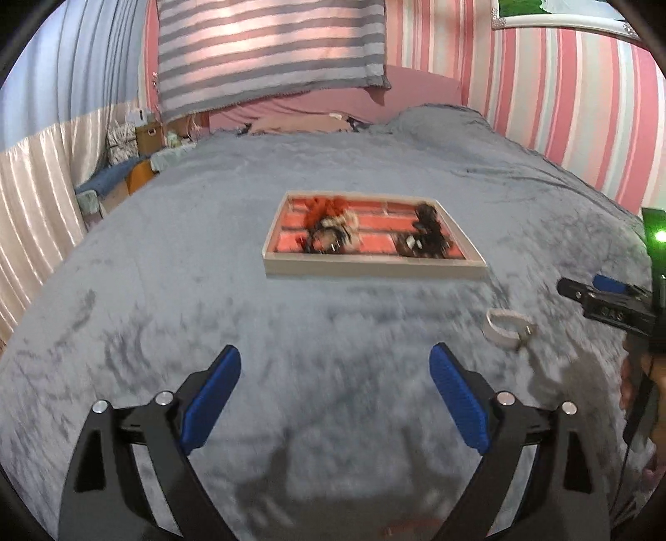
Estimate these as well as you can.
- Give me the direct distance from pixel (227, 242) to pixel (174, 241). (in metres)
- About 0.121 metres.
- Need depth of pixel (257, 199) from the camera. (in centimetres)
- About 56.9 centimetres.
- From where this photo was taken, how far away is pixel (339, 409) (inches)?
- About 8.2 inches.
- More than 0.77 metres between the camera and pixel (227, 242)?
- No.
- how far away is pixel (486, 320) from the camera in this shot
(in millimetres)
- About 278 millimetres.
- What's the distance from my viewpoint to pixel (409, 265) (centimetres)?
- About 33.8 centimetres.
